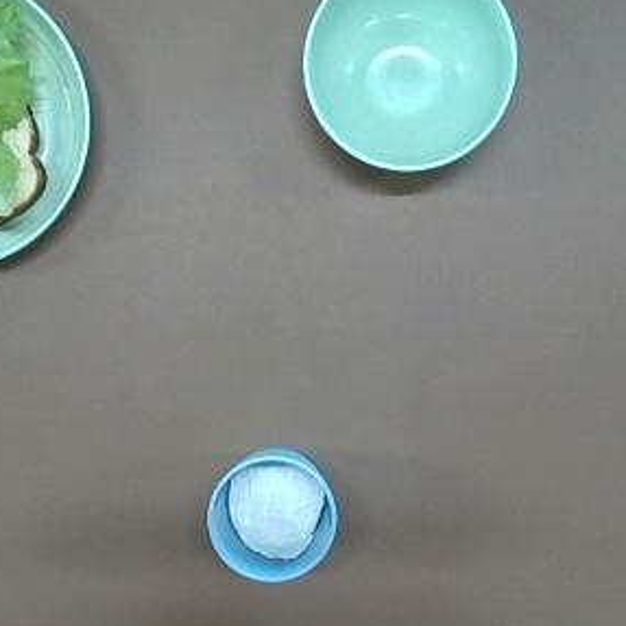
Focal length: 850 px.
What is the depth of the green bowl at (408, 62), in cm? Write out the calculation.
Physical size ≈ 13.5 cm
Edges: (304, 62), (515, 62)
Size in pixels = 515 - 304 = 211 px
Distance from the camera = focal length * physical size / size in pixels = 850 * 13.5 / 211 = 54.4 cm
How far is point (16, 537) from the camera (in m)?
0.623
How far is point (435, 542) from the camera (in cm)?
62.0
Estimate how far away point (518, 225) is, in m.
0.592
